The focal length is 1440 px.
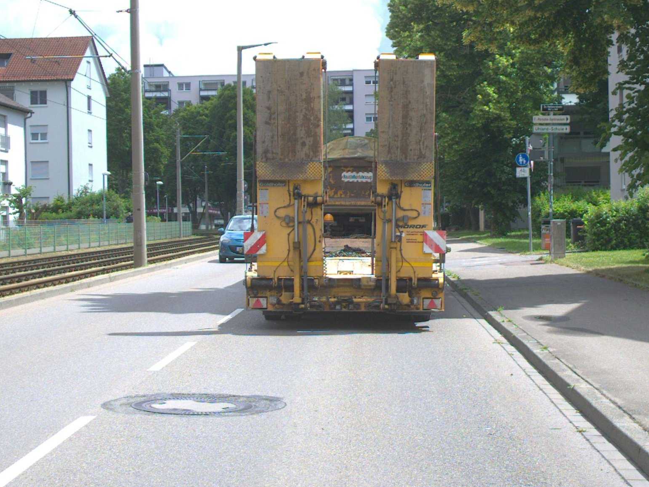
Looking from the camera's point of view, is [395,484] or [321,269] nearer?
[395,484]

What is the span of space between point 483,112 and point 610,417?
60.9 metres

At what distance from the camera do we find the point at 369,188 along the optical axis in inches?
1138

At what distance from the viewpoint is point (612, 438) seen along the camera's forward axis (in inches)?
391

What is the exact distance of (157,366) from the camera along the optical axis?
14.0 meters

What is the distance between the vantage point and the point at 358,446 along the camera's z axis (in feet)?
30.8

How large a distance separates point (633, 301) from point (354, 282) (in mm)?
5678

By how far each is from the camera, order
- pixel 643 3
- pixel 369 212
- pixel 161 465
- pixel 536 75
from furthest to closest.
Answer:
pixel 536 75 → pixel 369 212 → pixel 643 3 → pixel 161 465

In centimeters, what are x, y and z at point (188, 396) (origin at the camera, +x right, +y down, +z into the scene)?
(-112, 125, 1192)

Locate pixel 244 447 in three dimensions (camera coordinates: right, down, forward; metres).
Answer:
(-0.52, 1.31, 9.31)

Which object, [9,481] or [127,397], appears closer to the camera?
[9,481]

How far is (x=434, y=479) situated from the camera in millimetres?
8374

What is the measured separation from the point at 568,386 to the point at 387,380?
1.62 m

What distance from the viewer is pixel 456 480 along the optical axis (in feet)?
27.2

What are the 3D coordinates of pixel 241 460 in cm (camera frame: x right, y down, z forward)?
(-51, 132, 886)

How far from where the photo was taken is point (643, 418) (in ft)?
32.8

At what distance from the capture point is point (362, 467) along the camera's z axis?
8664 mm

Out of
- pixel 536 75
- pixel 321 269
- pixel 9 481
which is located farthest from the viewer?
pixel 536 75

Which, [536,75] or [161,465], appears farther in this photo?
[536,75]

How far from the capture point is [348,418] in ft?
35.2

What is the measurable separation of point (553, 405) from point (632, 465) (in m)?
2.71

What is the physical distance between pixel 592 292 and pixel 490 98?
46128 mm

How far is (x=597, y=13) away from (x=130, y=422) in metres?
21.2
